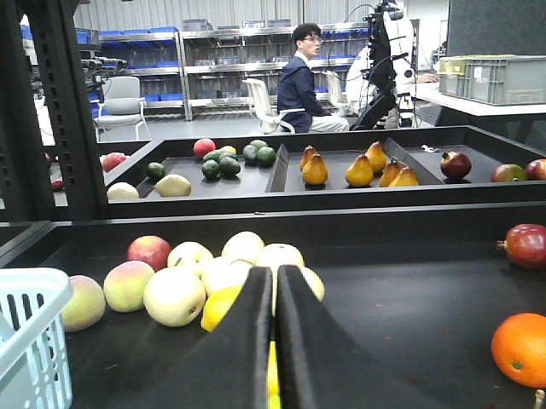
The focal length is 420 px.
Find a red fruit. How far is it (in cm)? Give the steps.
Pixel: (524, 244)
Endpoints: (521, 224), (521, 266)
Size in pixels = 266 - 224 = 42 px
Actual size: about 7.0 cm
Distance from the camera = focal length * actual size / size in pixels = 420 * 7.0 / 42 = 70.0 cm
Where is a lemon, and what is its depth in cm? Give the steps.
Pixel: (220, 302)
Endpoints: (202, 326), (231, 286)
Size in pixels = sqrt((231 - 202)^2 + (326 - 286)^2) = 49 px
Actual size: about 6.5 cm
Distance from the camera = focal length * actual size / size in pixels = 420 * 6.5 / 49 = 55.7 cm
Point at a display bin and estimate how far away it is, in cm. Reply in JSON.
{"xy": [421, 287], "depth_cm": 67.9}
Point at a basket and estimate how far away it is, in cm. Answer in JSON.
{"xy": [35, 375], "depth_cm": 39.5}
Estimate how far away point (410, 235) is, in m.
0.83
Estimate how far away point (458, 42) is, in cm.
289.4
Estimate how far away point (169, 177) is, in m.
1.10
